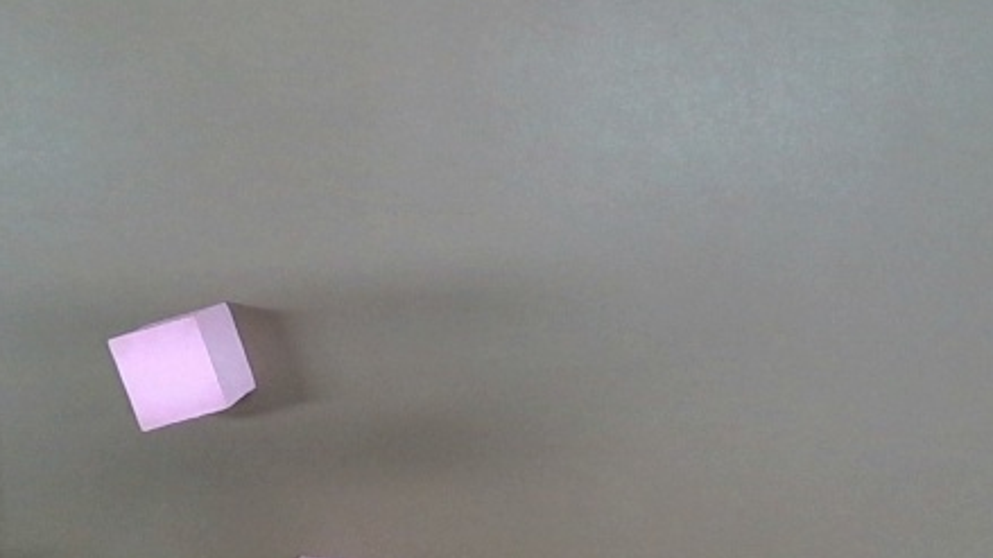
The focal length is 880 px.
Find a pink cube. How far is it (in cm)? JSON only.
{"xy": [186, 369], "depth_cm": 54.7}
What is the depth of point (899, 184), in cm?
57.3
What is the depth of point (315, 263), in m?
0.595
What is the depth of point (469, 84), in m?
0.569
